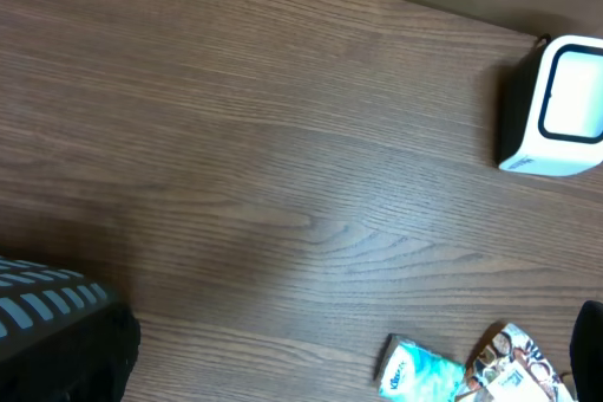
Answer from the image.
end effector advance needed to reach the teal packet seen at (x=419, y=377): 176 mm
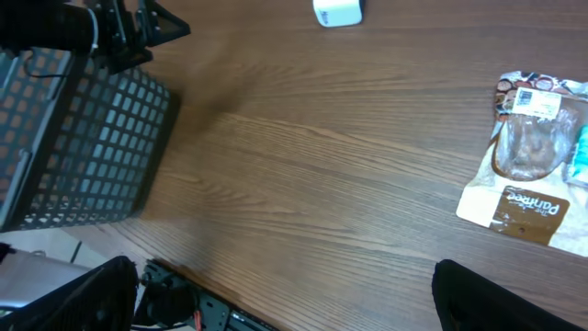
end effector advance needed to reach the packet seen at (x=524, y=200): 260 mm
